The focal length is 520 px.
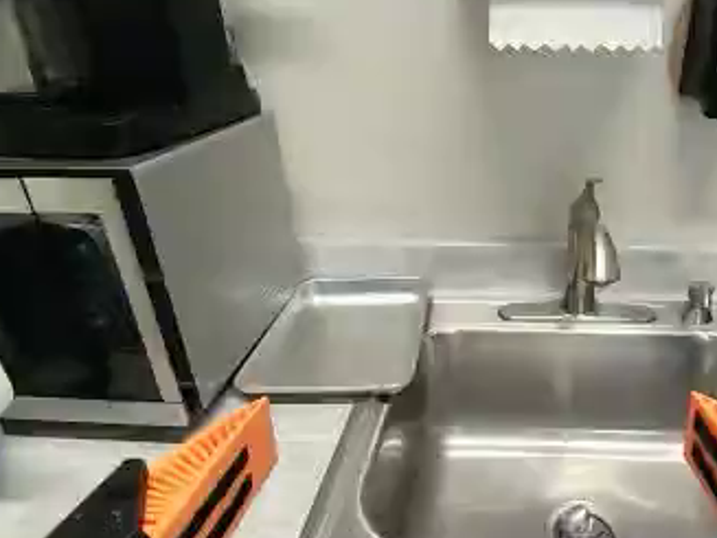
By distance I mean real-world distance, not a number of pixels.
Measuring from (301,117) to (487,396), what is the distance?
21.45 inches

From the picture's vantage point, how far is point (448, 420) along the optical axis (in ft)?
2.825

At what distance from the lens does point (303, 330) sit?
855mm

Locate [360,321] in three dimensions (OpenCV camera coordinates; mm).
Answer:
(8, 87, 870)

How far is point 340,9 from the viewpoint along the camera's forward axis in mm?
804

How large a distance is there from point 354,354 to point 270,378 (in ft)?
0.394

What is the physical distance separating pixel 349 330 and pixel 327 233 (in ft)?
0.666

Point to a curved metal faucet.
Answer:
(590, 255)

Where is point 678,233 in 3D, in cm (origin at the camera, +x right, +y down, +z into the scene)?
(55.2, -6.3, 81.5)

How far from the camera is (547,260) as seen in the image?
0.877 meters

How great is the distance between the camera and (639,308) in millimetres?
792

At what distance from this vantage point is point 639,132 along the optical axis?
0.769m

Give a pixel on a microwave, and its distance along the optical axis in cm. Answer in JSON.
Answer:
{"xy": [218, 247], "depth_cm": 66.4}

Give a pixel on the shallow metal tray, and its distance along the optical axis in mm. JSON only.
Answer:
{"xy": [343, 337], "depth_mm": 829}

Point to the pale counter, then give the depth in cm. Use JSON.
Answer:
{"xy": [20, 536], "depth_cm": 56.3}

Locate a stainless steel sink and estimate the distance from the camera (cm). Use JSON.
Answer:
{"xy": [511, 444], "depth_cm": 82.4}

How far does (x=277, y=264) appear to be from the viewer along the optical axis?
849 mm

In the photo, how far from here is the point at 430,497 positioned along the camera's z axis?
74.8 centimetres

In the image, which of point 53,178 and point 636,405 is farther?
point 636,405

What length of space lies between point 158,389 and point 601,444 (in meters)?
0.646

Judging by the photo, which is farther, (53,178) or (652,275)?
(652,275)
